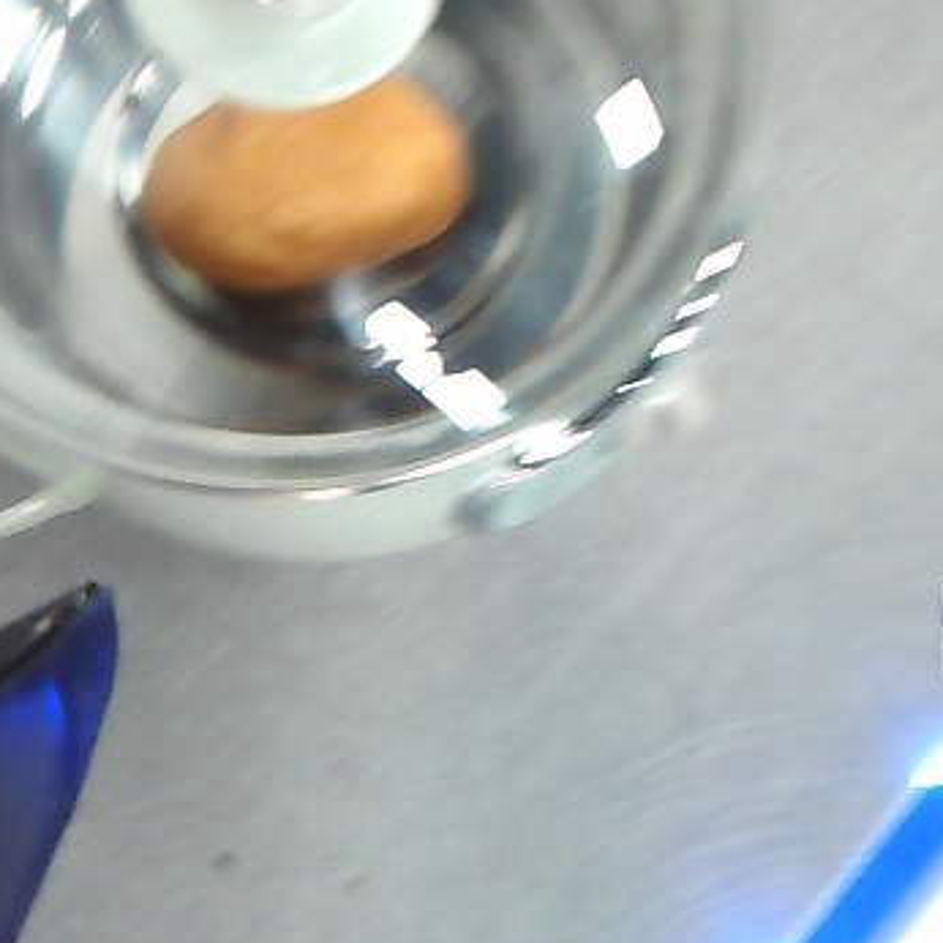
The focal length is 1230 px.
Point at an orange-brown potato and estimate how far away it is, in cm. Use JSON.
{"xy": [301, 189], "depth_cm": 34.8}
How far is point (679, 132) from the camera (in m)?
0.33
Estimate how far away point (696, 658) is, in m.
0.43
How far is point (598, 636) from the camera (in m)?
0.43
